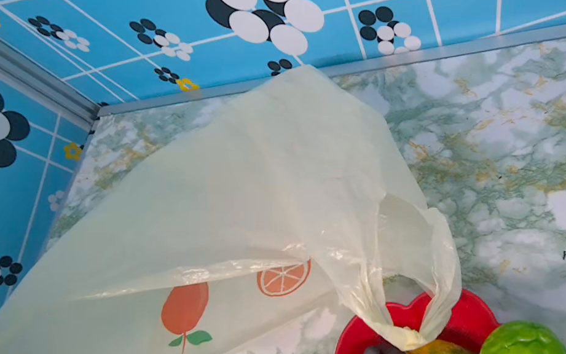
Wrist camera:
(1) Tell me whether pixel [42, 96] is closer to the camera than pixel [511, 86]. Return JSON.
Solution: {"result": false}
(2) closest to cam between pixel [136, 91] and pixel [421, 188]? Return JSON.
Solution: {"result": "pixel [421, 188]"}
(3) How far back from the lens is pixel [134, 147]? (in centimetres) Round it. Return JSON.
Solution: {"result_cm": 80}
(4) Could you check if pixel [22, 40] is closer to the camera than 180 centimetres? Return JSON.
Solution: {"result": true}
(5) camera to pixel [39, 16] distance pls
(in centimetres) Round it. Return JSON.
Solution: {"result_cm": 77}
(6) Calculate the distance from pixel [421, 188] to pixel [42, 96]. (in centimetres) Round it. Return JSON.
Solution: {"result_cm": 72}
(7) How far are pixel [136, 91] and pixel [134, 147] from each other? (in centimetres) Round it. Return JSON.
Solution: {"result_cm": 13}
